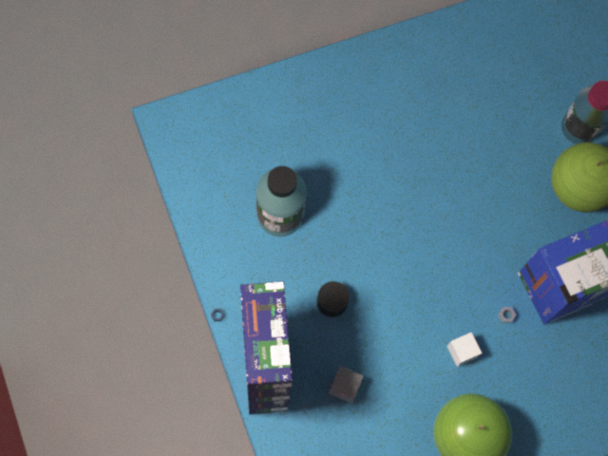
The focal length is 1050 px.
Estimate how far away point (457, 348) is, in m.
1.109
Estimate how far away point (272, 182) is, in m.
1.069
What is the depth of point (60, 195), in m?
2.076
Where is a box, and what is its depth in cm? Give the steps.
Pixel: (266, 347)
Endpoints: (244, 349), (288, 346)
Size in pixels = sqrt((288 - 244)^2 + (349 - 346)^2) = 44 px
True size ≈ 4.0 cm
Depth = focal length * true size / size in pixels = 1050 * 4.0 / 44 = 95.5 cm
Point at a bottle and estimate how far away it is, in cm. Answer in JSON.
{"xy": [587, 114], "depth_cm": 115.4}
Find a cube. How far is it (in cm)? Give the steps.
Pixel: (346, 384)
Endpoints: (340, 398), (351, 371)
Size in pixels = sqrt((351 - 340)^2 + (398 - 371)^2) = 29 px
True size ≈ 3.0 cm
Depth = focal length * true size / size in pixels = 1050 * 3.0 / 29 = 108.6 cm
